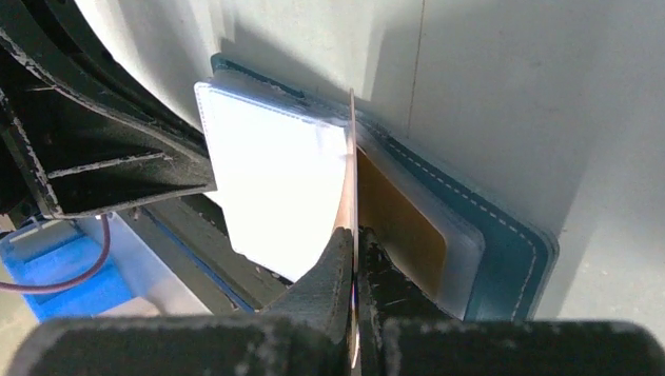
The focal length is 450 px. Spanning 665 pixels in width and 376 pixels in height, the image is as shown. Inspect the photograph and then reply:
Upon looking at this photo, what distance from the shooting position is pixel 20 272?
0.684m

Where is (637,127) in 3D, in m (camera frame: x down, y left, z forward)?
(-0.012, -0.062, 0.088)

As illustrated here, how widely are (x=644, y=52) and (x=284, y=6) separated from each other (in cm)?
10.9

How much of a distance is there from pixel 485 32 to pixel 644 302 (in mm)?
74

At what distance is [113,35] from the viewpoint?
0.924 feet

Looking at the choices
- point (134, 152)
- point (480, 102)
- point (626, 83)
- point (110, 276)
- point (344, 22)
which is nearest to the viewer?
point (626, 83)

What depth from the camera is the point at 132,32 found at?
25.8 cm

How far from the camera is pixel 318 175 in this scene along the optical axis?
0.537 feet

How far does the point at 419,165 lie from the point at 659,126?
0.063m

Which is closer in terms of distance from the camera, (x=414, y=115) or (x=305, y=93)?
(x=414, y=115)

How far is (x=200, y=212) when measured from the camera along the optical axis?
1.003ft

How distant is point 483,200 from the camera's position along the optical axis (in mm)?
124

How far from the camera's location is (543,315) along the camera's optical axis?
0.419 feet

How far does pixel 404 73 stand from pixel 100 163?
0.152 m

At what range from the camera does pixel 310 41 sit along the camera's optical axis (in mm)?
150

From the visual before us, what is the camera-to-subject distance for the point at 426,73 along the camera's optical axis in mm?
121

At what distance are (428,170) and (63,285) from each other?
427mm

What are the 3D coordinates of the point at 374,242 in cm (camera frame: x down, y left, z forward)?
(1.5, -1.2, 12.5)

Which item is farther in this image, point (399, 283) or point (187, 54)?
point (187, 54)

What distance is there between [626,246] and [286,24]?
122 millimetres

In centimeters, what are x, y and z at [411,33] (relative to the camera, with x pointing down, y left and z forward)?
(-4.1, -2.1, 11.9)

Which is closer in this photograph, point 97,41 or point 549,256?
point 549,256

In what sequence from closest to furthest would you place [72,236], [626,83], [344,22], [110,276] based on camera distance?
[626,83] < [344,22] < [110,276] < [72,236]
